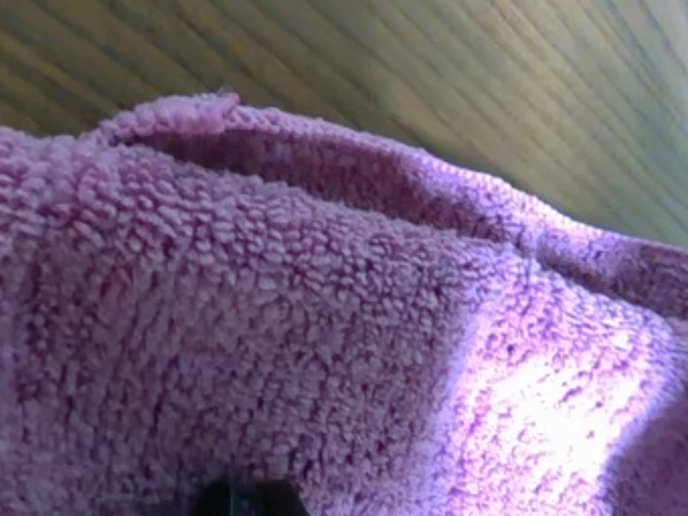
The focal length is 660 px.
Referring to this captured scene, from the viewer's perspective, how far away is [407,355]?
100 mm

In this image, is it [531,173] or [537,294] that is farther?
[531,173]

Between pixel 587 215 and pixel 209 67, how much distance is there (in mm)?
114

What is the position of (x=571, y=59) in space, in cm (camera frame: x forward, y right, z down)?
(17.1, 5.4, -4.8)

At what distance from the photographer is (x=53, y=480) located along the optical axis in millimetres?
74

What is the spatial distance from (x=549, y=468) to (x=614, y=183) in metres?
0.09

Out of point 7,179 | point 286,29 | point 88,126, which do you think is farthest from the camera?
point 286,29

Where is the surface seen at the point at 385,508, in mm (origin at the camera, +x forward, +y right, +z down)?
(105, 6, 40)

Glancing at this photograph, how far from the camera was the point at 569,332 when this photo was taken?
0.11 metres

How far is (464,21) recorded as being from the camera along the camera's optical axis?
0.14m

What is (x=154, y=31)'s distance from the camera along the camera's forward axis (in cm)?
9.7

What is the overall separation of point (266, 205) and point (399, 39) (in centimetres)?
6.2

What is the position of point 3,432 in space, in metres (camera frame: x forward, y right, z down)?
(0.069, -0.039, 0.020)

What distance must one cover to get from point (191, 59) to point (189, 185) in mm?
31

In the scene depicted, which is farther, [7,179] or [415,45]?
[415,45]

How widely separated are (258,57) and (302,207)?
0.114 feet

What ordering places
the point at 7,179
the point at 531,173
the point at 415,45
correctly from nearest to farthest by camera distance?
1. the point at 7,179
2. the point at 415,45
3. the point at 531,173

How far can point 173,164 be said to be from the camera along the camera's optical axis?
79 millimetres

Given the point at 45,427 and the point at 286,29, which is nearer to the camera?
the point at 45,427

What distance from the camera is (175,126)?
9.3 centimetres

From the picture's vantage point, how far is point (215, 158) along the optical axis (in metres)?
0.10

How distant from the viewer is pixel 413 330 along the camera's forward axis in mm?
99

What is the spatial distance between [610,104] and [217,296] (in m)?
0.14
